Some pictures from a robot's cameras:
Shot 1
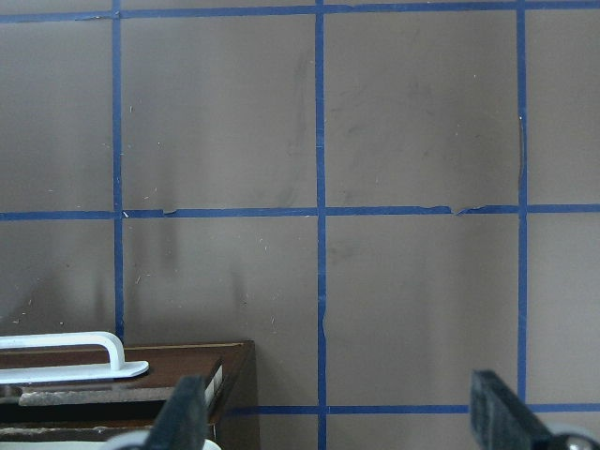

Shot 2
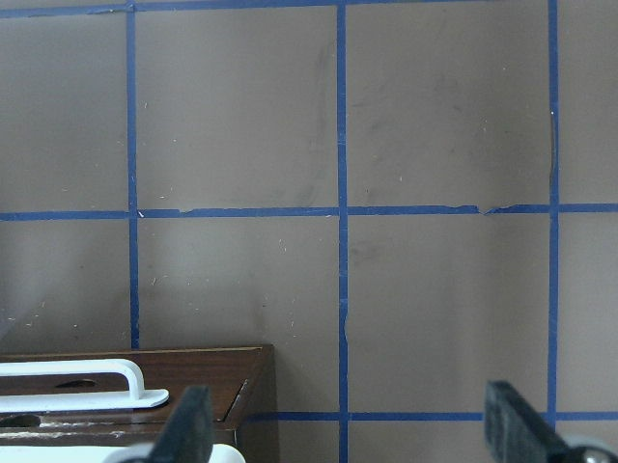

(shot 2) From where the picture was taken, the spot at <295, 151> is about 20.2 inches away.
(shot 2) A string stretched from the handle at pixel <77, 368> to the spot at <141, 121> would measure 10.9 inches.
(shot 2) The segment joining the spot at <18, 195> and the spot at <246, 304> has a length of 11.8 inches.
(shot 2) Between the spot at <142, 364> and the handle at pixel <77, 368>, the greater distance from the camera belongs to the spot at <142, 364>.
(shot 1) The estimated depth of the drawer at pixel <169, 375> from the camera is 16.5 inches.
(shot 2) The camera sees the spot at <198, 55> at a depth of 20.2 inches.
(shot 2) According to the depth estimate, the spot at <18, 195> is 20.7 inches from the camera.
